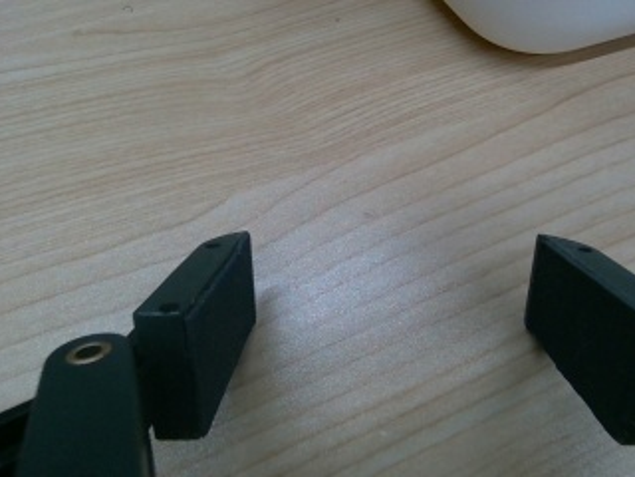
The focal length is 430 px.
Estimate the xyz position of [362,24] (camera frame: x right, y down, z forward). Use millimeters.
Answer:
(17, -80, 160)

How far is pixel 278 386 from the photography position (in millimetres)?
101

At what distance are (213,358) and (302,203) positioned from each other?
2.38 inches

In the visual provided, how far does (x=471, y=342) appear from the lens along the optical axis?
103mm

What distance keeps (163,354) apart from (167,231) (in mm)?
62

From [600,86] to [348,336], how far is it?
0.122m

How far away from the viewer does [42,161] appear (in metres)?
0.137

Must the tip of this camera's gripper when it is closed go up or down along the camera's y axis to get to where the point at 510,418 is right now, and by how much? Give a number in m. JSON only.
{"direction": "down", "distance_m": 0.033}

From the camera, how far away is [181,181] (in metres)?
0.130

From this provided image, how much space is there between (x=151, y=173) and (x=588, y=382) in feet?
0.401

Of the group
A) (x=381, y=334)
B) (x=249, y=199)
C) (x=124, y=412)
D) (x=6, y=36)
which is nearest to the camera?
(x=124, y=412)

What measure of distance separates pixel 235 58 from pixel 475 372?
0.128 meters

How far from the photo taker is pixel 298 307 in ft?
0.362

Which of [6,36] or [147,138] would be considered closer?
[147,138]

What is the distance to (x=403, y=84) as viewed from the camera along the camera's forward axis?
0.475ft

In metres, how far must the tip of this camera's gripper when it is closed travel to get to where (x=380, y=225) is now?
0.013

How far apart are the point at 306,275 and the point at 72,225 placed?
6.8 cm

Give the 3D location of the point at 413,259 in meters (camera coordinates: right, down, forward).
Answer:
(0.026, 0.006, 0.114)

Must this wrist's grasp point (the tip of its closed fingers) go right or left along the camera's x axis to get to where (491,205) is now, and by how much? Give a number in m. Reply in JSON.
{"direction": "right", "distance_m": 0.032}

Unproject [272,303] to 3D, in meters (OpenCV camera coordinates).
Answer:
(-0.011, 0.016, 0.111)

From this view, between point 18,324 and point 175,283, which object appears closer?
point 175,283

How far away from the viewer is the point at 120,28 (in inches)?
6.47

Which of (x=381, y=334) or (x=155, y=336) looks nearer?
(x=155, y=336)

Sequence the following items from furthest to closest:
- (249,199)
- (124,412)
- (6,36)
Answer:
(6,36) > (249,199) > (124,412)

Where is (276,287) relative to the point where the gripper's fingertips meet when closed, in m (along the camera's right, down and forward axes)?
(-0.028, 0.005, 0.001)

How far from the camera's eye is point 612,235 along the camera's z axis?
0.113 m

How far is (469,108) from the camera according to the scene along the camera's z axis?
0.138 metres
